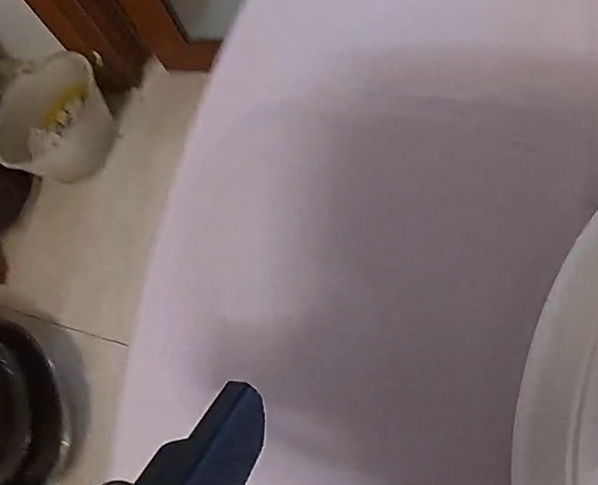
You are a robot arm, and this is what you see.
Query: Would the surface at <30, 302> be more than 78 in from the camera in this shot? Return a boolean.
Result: False
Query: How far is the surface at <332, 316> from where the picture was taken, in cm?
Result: 15.7 cm.
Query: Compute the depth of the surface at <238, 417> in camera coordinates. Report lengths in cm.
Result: 10.3 cm.
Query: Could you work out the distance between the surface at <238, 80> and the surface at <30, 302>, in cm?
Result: 108.4 cm.
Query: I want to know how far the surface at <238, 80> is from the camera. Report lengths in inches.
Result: 7.5 in.
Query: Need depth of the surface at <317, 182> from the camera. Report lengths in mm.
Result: 171 mm.
